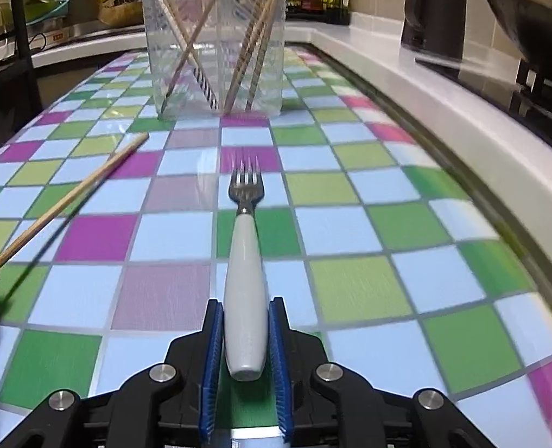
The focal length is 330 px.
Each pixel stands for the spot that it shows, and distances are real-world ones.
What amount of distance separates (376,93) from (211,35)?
0.847 feet

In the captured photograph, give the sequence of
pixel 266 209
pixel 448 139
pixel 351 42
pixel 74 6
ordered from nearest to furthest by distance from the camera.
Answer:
pixel 266 209 → pixel 448 139 → pixel 351 42 → pixel 74 6

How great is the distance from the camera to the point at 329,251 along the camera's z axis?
19.1 centimetres

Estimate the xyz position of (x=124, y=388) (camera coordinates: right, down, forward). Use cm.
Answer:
(-3.6, 4.0, 6.7)

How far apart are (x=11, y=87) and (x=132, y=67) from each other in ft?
1.681

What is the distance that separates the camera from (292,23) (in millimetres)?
983

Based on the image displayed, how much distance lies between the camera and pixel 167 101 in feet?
1.114

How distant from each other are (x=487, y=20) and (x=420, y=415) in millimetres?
1149

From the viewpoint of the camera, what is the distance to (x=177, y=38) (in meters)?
0.299

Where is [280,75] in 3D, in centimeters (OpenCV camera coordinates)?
(0.8, -16.0, 33.5)

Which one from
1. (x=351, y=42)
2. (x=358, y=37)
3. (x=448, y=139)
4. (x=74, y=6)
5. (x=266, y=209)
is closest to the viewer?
(x=266, y=209)

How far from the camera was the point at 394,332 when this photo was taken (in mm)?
148

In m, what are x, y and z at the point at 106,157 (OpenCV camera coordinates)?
(-0.156, -0.063, 0.275)

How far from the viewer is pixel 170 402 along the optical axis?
68 millimetres

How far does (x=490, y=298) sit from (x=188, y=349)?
0.551 feet

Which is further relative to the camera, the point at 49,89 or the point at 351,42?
the point at 49,89

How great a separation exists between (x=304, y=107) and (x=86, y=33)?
1.331m

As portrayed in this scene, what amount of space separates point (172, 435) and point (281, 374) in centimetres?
3.2

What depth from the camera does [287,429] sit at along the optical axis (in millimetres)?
66

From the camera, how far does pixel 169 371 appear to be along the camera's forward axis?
0.246ft

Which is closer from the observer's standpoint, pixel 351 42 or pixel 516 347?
pixel 516 347

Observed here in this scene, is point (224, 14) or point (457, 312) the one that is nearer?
point (457, 312)

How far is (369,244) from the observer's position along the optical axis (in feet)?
0.646
